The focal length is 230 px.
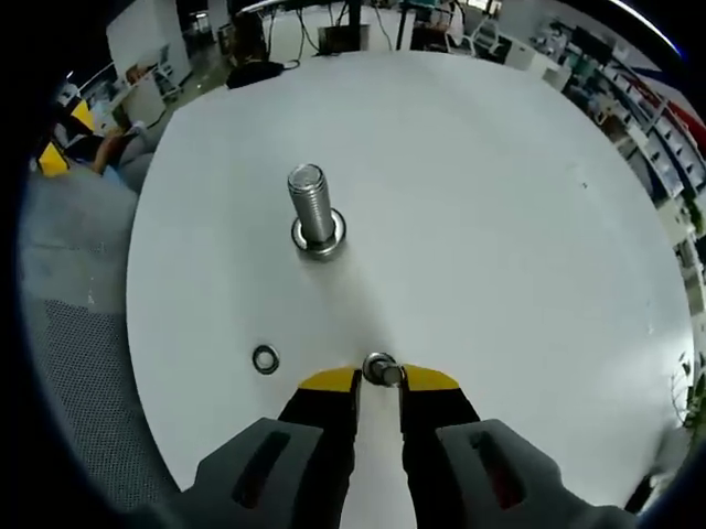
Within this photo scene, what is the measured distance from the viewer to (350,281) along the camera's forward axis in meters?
0.155

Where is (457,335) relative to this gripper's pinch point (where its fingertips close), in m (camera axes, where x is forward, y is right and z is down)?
(0.016, 0.048, -0.008)

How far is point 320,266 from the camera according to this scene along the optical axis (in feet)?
0.520

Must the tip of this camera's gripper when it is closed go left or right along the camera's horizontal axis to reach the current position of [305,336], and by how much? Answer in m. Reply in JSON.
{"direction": "left", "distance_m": 0.052}

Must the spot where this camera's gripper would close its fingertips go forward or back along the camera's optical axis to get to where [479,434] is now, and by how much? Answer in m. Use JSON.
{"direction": "back", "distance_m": 0.080}

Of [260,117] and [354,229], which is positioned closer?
[354,229]

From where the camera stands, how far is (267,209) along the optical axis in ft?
0.575

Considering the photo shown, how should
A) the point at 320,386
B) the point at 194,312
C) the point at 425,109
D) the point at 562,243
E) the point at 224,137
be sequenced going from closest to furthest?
the point at 320,386 → the point at 194,312 → the point at 562,243 → the point at 224,137 → the point at 425,109

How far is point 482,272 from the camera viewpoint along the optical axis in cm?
16.2

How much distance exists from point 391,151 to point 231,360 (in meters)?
0.224

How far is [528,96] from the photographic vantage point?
13.73 inches

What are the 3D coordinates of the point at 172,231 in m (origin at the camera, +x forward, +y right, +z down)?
(0.164, -0.189, -0.031)

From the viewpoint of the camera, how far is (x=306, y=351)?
5.35 inches

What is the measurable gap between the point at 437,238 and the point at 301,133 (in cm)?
17.9

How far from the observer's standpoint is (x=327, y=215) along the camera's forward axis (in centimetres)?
12.8

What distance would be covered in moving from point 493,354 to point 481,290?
0.048 metres

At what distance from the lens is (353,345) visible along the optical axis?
13.9 centimetres

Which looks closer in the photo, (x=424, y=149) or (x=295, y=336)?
(x=295, y=336)

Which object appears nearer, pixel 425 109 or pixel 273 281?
pixel 273 281

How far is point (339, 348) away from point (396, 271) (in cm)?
6.4

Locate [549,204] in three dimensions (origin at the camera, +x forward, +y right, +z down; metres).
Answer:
(0.199, 0.205, -0.068)

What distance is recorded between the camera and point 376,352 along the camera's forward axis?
0.138m

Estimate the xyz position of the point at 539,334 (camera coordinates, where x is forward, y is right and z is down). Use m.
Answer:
(0.144, 0.137, 0.056)

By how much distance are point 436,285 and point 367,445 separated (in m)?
0.117

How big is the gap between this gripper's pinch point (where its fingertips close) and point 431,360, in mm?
31

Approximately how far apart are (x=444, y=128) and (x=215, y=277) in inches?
11.03

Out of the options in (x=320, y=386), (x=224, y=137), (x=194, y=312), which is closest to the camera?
(x=320, y=386)
